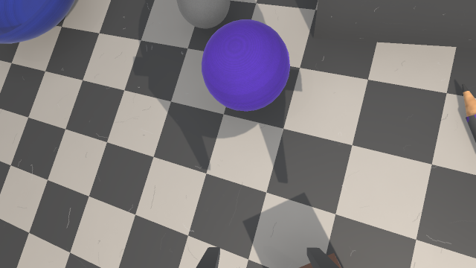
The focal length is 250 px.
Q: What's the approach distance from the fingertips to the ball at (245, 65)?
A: 0.9 cm
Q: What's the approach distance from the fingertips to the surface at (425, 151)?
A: 3.2 cm
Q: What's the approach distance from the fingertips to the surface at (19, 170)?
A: 9.7 cm
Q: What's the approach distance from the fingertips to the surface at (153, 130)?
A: 7.5 cm
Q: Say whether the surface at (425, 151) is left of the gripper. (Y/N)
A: N
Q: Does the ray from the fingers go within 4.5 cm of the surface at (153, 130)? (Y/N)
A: N
